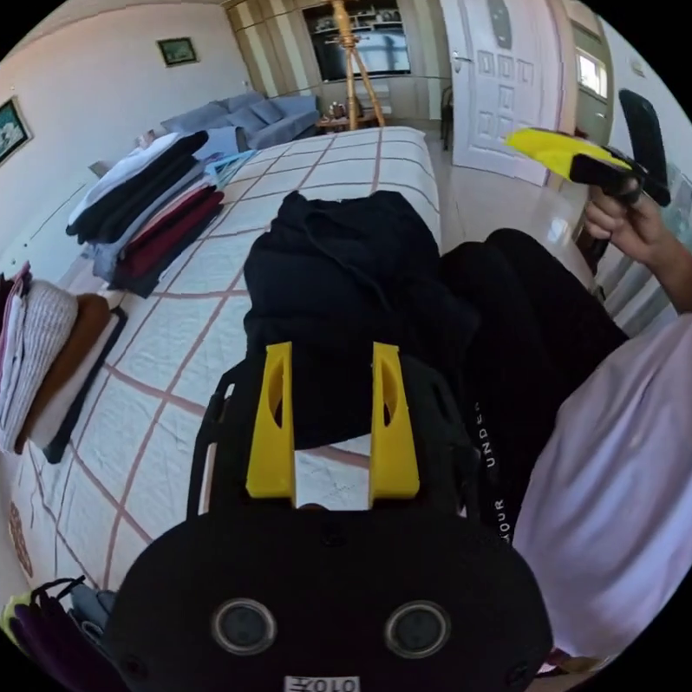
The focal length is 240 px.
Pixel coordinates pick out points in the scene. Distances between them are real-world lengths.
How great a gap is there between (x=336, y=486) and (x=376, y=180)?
24.45 inches

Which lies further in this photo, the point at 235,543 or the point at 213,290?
the point at 213,290

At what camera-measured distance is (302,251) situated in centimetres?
32.1

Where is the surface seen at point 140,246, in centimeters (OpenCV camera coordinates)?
(-46.3, -23.1, 40.0)

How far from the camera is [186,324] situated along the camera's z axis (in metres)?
0.36

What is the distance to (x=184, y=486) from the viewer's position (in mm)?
221

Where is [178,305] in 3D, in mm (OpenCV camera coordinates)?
(-324, -80, 399)

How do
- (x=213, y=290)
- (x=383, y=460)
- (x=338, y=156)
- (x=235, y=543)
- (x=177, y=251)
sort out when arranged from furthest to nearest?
(x=338, y=156) → (x=177, y=251) → (x=213, y=290) → (x=383, y=460) → (x=235, y=543)

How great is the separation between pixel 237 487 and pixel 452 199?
6.716 feet

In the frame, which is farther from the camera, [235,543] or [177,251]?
[177,251]

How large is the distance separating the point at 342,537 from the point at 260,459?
3.4 cm

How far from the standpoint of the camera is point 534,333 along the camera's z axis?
0.27 m

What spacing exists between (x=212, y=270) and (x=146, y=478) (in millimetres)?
391

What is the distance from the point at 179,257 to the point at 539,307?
0.75m

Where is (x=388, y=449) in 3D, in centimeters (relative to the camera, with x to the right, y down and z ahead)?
(1.4, 3.3, 7.2)

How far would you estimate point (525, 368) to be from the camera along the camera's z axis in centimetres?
24.9

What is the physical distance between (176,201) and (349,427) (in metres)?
0.63

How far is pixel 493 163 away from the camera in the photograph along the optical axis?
1708 mm

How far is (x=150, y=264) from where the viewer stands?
438 mm

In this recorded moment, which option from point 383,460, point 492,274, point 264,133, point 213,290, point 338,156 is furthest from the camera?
point 264,133

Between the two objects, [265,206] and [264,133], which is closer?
[265,206]

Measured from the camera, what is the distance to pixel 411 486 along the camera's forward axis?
0.06 metres

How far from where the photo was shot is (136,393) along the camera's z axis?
1.005ft
